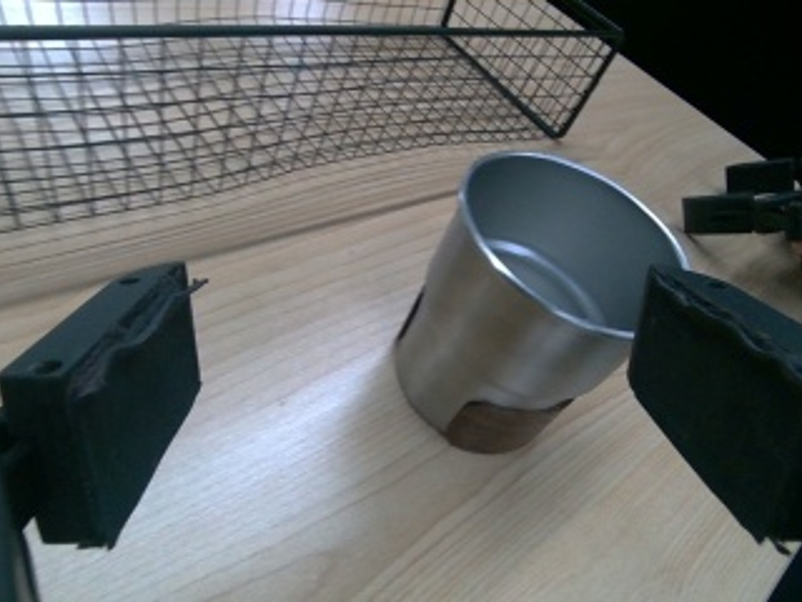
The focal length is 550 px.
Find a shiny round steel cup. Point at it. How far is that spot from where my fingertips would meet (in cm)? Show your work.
Where the fingertips would meet: at (429, 311), depth ≈ 11.2 cm
Shiny round steel cup: at (532, 294), depth ≈ 14.0 cm
Ahead = object depth - fingertip depth = 14.0 - 11.2 = 2.8 cm
Right of the fingertips ≈ 2.9 cm
Down from the fingertips ≈ -0.4 cm
Total distance = √(ahead² + right² + down²) = √(2.8² + 2.9² + (-0.4)²) = 4.1 cm
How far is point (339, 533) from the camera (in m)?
0.171
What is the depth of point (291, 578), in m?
0.159
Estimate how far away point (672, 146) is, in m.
0.437
